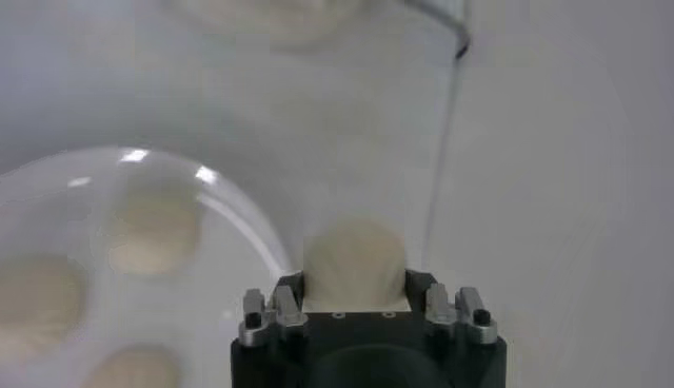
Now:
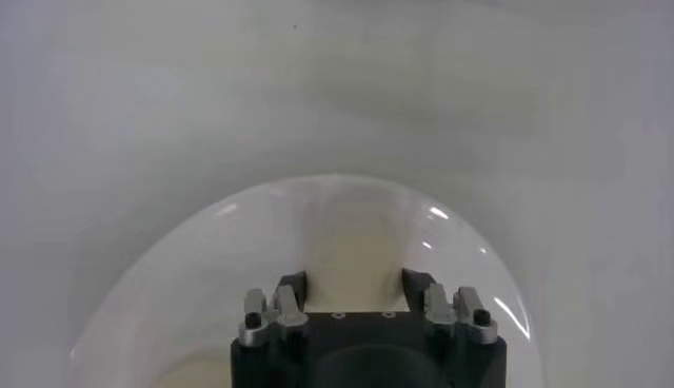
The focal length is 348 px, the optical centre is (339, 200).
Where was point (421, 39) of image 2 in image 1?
[254, 73]
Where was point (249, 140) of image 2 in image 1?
[107, 115]
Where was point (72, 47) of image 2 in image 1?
out of view
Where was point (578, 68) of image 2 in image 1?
[369, 115]
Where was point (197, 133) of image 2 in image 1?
[67, 101]
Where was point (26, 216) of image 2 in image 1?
out of view
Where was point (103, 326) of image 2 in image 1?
out of view
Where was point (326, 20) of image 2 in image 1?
[184, 45]
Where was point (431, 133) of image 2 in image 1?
[249, 137]
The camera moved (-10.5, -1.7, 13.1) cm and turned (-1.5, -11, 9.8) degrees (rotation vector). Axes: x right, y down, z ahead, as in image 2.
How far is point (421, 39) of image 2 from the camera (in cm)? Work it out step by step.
In image 1: (254, 73)
Lens distortion: small
With the camera's turn undone = (254, 73) rotated by (1.5, 11, -9.8) degrees = (301, 77)
Disparity in x = 301 − 421 = -120 px
Pixels from centre = 301 − 339 = -38 px
Depth = (focal length × move right − pixels from centre × move ahead) ÷ disparity = (348 × (-10.5) − (-38) × 13.1) ÷ (-120) = (-3654 − (-497.8)) ÷ (-120) = -3156.2 ÷ (-120) = 26.3 cm
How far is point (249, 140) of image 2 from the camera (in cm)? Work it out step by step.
In image 1: (107, 115)
Lens distortion: small
With the camera's turn undone = (107, 115) rotated by (1.5, 11, -9.8) degrees = (182, 146)
Disparity in x = 182 − 249 = -67 px
Pixels from centre = 182 − 339 = -157 px
Depth = (focal length × move right − pixels from centre × move ahead) ÷ disparity = (348 × (-10.5) − (-157) × 13.1) ÷ (-67) = (-3654 − (-2056.7)) ÷ (-67) = -1597.3 ÷ (-67) = 23.8 cm
